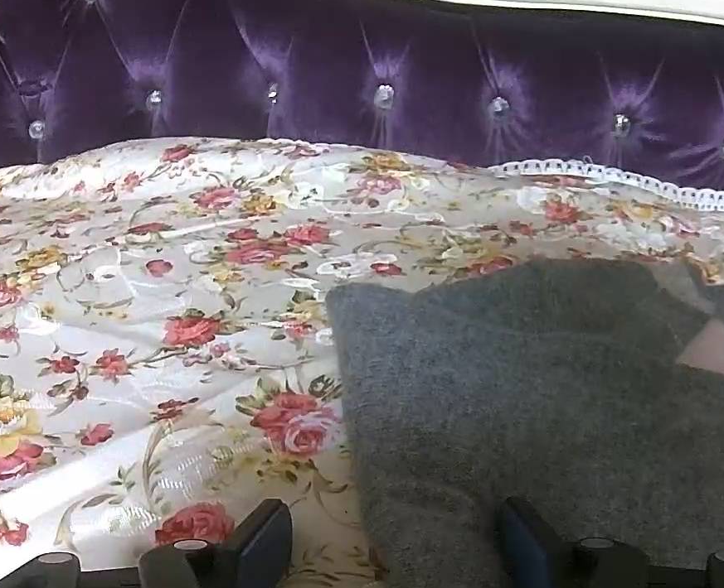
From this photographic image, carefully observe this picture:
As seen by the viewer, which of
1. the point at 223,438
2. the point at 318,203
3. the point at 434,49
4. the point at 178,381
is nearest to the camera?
the point at 223,438

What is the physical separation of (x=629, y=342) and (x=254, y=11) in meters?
0.389

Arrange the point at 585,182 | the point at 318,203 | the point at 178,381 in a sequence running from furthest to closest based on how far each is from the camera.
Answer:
the point at 585,182, the point at 318,203, the point at 178,381

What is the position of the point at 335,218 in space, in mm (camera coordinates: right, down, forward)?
(-14, -41, 328)

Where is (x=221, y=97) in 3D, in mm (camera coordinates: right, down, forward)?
(-111, -159, 468)

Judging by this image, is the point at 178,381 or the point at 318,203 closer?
the point at 178,381

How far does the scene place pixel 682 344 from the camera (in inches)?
8.30

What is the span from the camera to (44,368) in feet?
0.628

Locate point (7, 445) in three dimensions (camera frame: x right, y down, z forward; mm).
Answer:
(-106, 41, 157)

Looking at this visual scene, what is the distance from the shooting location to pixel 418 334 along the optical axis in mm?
188

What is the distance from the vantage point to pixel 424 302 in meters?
0.210

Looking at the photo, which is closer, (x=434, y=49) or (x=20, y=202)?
(x=20, y=202)

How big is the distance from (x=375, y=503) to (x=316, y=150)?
0.284 m

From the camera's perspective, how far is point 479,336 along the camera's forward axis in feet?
0.623

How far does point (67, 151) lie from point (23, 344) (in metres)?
0.321

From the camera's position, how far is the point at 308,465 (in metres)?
0.161

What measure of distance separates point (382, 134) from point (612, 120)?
0.177 m

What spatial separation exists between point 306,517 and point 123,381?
83mm

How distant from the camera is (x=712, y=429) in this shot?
0.166m

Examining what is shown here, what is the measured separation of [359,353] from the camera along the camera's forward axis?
18.6 cm

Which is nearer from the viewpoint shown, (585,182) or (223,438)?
(223,438)

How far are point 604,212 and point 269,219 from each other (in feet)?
0.626

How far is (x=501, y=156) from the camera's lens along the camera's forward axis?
1.505ft
